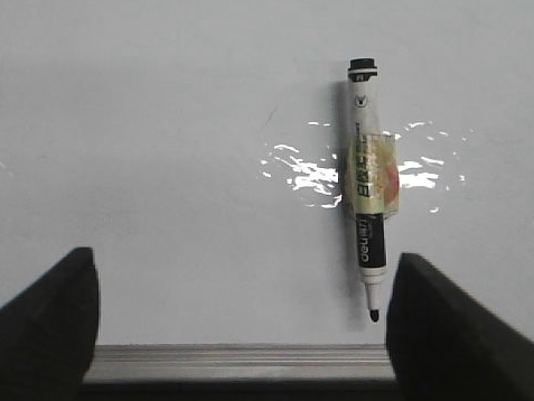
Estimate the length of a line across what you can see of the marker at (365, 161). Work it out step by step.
True size ≈ 13.8 cm
Endpoints: (361, 58), (373, 320)
Apparent size = √((373 − 361)² + (320 − 58)²) = 262 px
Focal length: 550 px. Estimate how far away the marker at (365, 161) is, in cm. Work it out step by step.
Depth = focal length × true size / apparent size = 550 × 13.8 / 262 = 29.0 cm
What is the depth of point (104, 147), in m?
0.304
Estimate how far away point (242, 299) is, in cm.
30.6
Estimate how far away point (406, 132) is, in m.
0.313
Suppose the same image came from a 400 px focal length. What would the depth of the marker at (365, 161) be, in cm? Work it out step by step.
Depth = focal length × true size / apparent size = 400 × 13.8 / 262 = 21.1 cm
